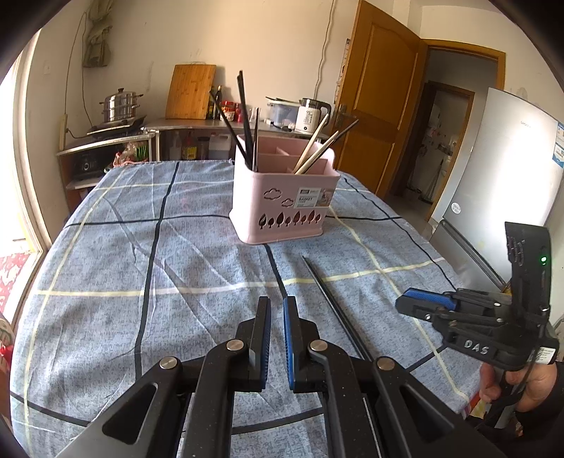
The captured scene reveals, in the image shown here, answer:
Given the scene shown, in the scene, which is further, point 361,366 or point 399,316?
point 399,316

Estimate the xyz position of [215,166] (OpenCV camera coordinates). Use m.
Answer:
(-0.171, -0.214, 0.535)

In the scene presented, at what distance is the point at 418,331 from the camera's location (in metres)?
0.232

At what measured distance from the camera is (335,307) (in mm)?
250

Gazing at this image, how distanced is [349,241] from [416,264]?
146 mm

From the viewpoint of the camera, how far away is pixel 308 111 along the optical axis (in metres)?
1.140

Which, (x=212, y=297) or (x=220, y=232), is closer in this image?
(x=212, y=297)

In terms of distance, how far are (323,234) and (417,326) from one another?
0.216m

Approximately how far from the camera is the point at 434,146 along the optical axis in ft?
8.831

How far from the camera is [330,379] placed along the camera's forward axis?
0.061 m

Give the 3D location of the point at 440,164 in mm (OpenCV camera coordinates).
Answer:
(2929, -1503, 2932)

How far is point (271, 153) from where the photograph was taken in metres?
0.333

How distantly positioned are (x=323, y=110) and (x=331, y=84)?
55.6cm

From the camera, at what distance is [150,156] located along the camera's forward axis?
3.344 ft

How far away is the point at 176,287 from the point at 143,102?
166.5 centimetres

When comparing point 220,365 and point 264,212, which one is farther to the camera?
point 264,212

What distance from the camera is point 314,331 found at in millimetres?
91
